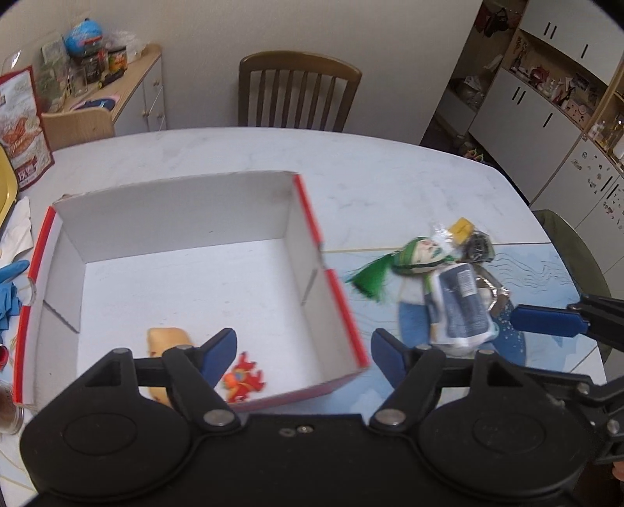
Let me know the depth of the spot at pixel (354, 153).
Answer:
0.526 metres
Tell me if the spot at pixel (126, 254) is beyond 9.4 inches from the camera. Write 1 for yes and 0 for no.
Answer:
1
